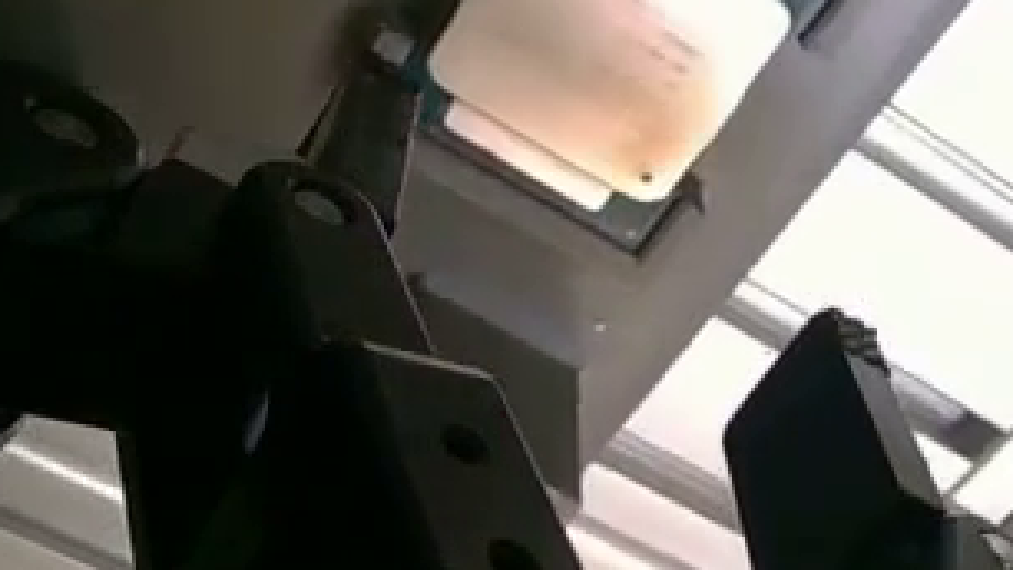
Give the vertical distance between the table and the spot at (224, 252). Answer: Approximately 9.9 centimeters
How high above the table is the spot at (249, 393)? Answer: Approximately 11.4 centimeters
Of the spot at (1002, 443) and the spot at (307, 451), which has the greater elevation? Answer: The spot at (307, 451)
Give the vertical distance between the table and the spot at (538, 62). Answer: Approximately 1.8 centimeters
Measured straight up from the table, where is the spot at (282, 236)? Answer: Approximately 10.2 centimeters
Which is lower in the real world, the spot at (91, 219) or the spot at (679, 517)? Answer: The spot at (679, 517)
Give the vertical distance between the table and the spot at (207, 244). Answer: Approximately 9.8 centimeters
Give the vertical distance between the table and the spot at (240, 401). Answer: Approximately 11.4 centimeters
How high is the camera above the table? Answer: Approximately 19.6 centimeters
